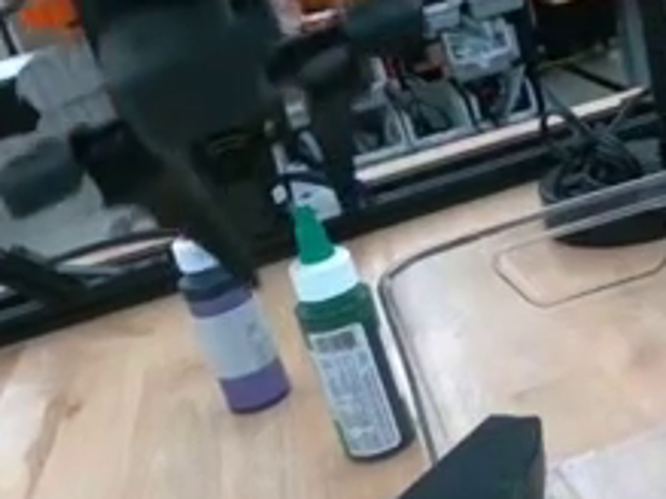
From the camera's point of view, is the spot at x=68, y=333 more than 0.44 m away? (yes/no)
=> yes
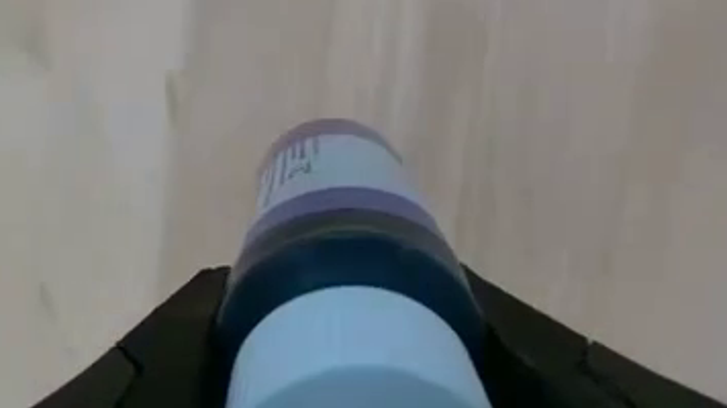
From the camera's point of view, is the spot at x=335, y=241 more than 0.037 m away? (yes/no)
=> yes
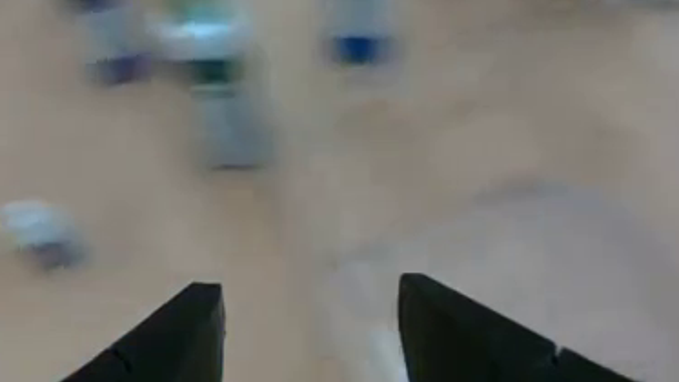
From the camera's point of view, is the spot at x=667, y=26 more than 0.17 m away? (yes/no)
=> yes
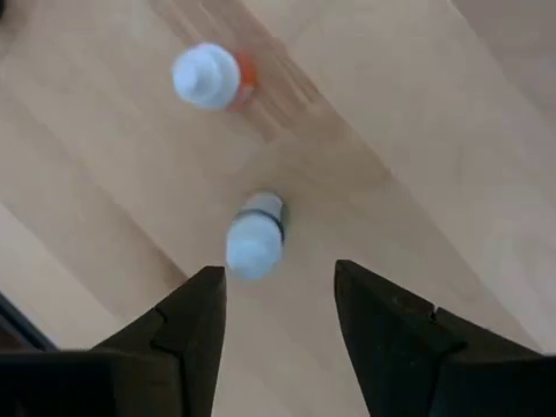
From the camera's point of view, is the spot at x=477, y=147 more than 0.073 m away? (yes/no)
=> yes
